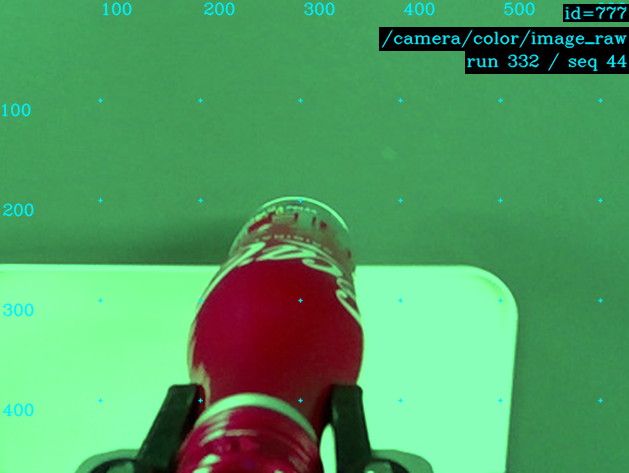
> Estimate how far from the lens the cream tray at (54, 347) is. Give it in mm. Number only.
449
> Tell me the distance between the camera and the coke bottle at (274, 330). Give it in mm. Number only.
169
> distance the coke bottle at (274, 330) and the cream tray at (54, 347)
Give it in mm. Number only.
332
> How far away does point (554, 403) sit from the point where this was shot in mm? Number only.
473
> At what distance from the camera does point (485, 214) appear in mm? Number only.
437
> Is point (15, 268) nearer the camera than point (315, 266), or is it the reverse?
point (315, 266)
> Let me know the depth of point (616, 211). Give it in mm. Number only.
440
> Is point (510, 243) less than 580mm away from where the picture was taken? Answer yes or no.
yes
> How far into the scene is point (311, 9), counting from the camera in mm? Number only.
401
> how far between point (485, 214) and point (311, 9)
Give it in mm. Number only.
177
